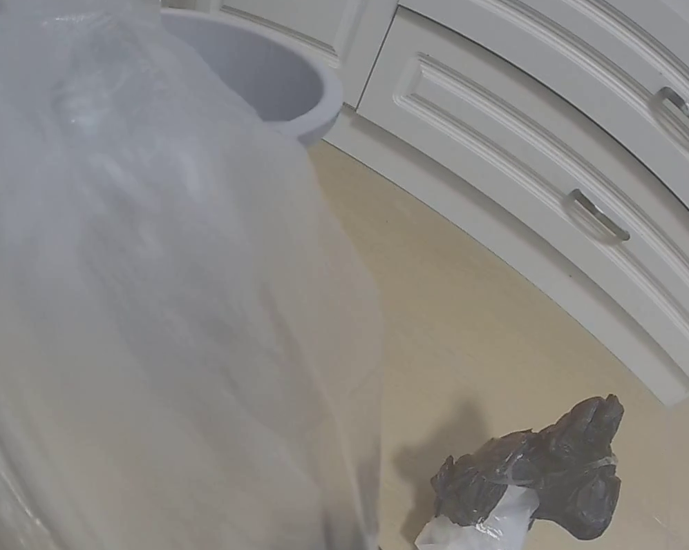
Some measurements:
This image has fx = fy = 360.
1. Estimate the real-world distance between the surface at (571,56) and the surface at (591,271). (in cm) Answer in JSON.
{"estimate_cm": 31.2}
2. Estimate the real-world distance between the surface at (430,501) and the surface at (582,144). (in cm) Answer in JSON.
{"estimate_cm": 48.1}
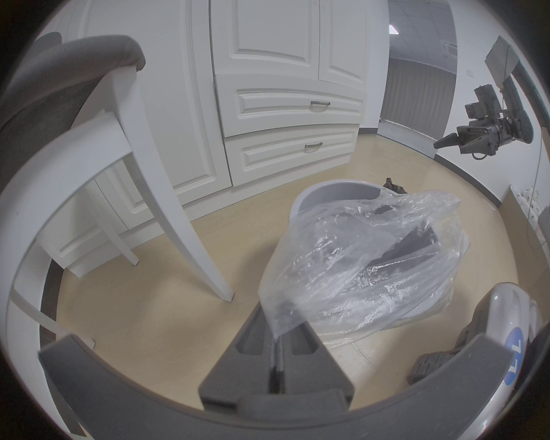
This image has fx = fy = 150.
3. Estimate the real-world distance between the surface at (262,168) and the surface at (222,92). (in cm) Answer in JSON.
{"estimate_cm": 30.0}
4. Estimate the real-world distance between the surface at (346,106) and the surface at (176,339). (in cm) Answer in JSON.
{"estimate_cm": 104.9}
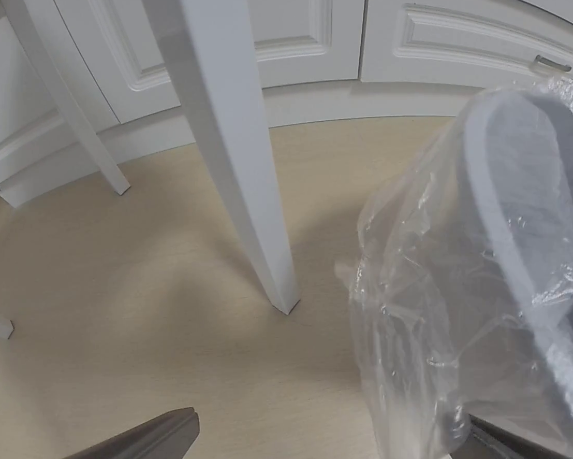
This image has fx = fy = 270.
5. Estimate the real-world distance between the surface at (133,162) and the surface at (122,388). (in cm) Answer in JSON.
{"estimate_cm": 41.0}
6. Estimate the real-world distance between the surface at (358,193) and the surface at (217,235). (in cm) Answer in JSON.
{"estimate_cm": 21.3}
